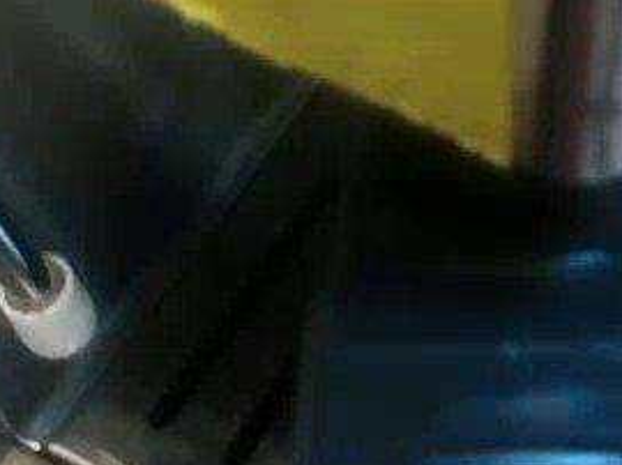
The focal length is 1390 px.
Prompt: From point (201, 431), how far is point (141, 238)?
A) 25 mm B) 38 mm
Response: B)

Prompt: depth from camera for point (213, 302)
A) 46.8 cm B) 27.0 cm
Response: B)

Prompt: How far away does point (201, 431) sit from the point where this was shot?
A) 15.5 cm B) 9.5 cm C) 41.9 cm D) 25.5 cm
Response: D)

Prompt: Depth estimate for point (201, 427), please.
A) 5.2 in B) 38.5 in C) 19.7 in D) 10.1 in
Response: D)

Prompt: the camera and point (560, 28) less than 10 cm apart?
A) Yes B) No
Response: A)

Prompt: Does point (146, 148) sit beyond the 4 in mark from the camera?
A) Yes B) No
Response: A)

